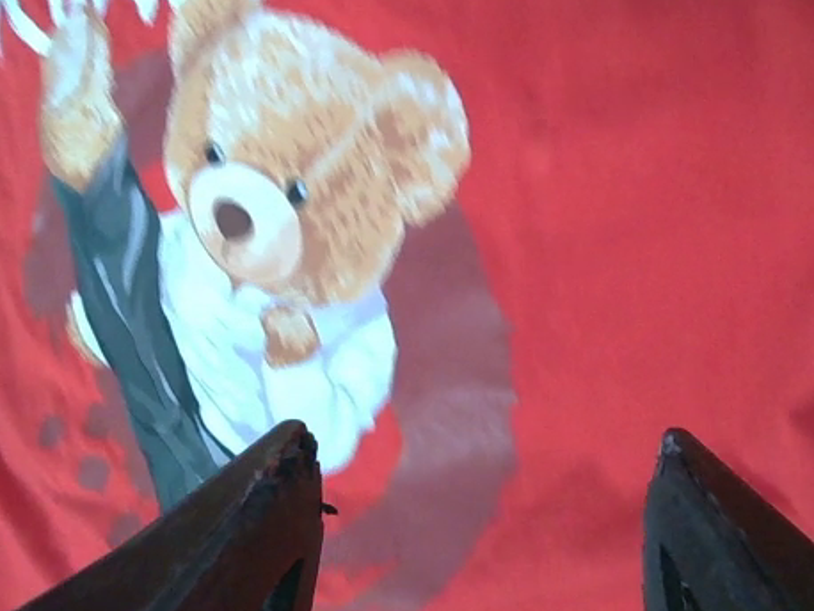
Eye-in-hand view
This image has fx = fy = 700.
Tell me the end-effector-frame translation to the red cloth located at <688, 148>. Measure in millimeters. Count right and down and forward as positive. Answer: [49, -9, 89]
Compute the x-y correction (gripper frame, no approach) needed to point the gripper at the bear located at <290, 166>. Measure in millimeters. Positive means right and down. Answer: [-67, 22]
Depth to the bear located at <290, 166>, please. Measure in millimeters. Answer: 237
